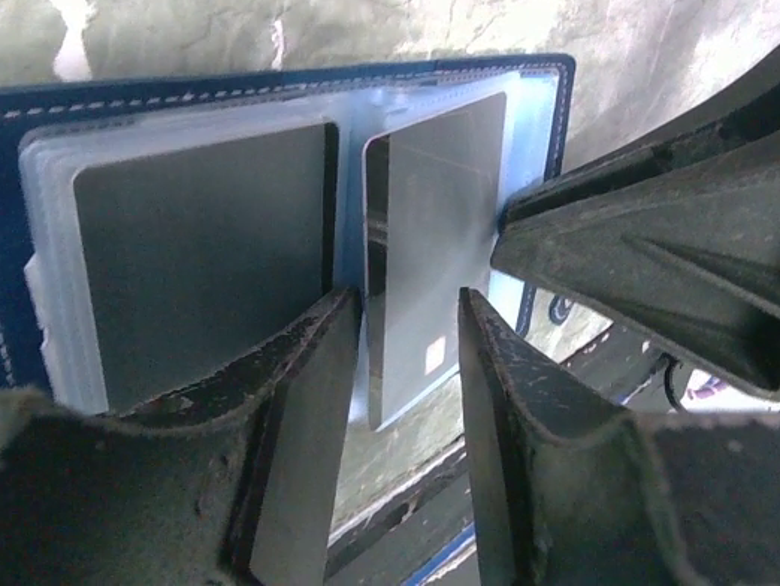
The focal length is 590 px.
If the photo were mistakenly rotated 180 degrees and then flipped left-to-right, which side of centre would the holder at pixel (251, 91) be on, right or left? left
Which half of the picture would contain the part of the holder at pixel (251, 91), left or right, after a flip that keeps the left and right edges where they are? left
